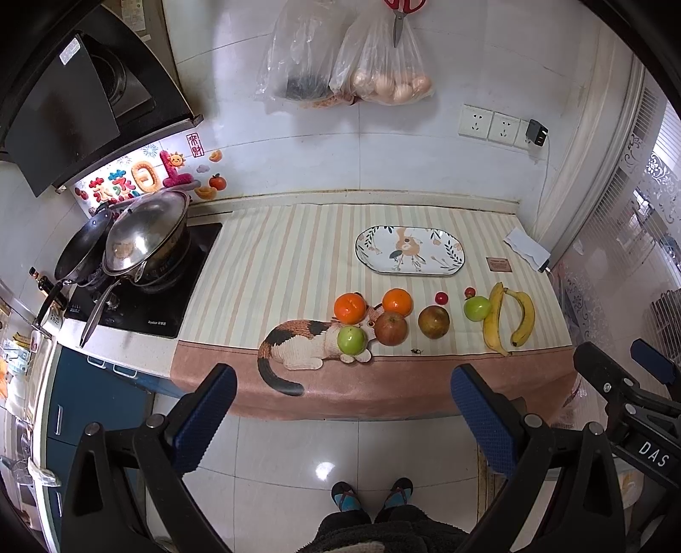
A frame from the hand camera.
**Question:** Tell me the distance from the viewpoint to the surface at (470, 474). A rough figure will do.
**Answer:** Approximately 36 inches.

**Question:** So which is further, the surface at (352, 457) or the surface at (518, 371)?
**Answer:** The surface at (352, 457) is the farther one.

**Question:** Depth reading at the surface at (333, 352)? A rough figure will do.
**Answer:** About 20 inches from the camera.

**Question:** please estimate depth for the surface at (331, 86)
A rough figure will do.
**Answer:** Close to 16 inches.

